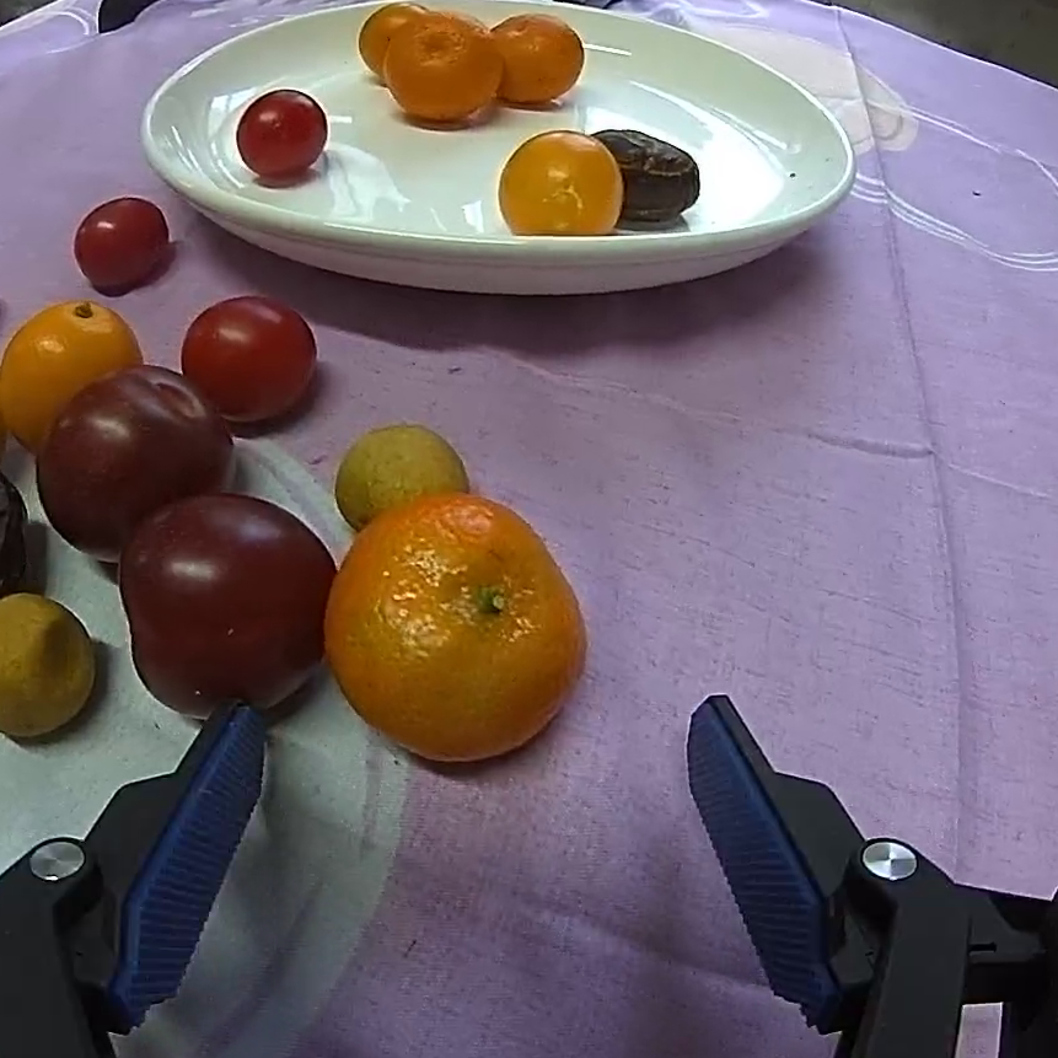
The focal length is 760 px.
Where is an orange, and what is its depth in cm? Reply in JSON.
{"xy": [450, 612], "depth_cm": 11.0}
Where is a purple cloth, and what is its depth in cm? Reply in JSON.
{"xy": [976, 484], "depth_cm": 16.9}
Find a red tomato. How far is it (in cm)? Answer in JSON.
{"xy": [245, 352], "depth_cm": 16.0}
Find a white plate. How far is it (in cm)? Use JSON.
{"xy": [396, 202], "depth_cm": 22.9}
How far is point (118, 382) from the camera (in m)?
0.13
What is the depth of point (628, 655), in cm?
14.2
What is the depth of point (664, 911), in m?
0.11
